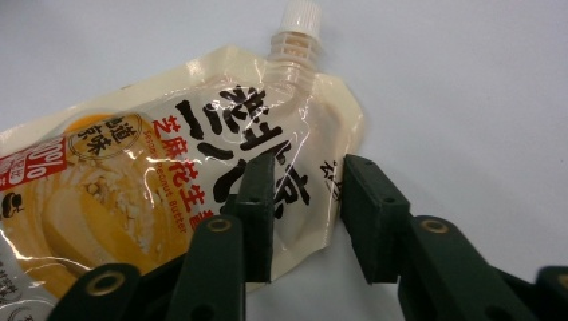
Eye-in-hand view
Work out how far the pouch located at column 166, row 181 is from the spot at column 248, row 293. 0.047m.
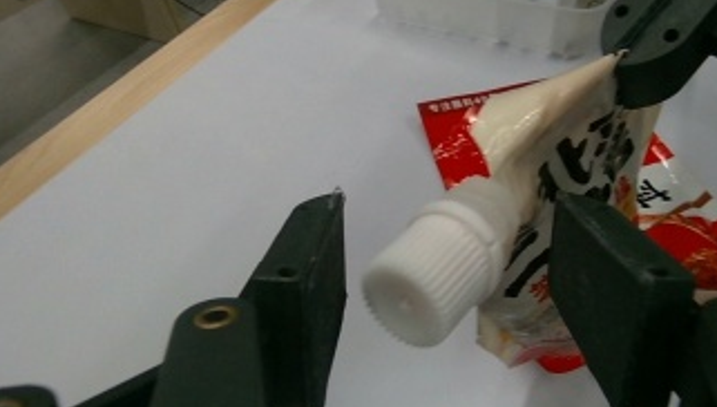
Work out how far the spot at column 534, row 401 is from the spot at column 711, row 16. 0.190m.
